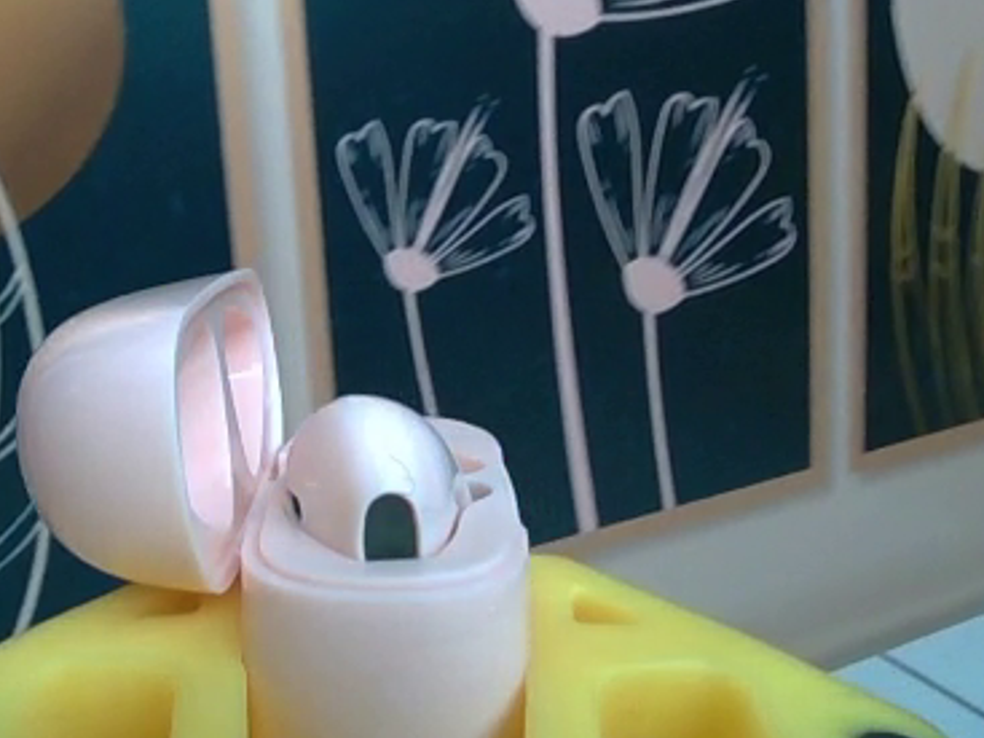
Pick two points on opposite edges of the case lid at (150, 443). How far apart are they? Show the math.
Physical span ≈ 2.1 cm
Opposite edges: (150, 291), (150, 583)
Span in pixels = 583 - 291 = 292 px
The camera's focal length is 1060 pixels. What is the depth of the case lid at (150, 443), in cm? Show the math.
Depth = focal length × physical span / span in pixels = 1060 × 2.1 / 292 = 7.6 cm
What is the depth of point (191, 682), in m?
0.067
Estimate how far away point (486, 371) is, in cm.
55.6
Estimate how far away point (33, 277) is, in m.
0.462
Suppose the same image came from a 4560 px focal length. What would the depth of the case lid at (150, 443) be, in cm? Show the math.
Depth = focal length × physical span / span in pixels = 4560 × 2.1 / 292 = 32.8 cm
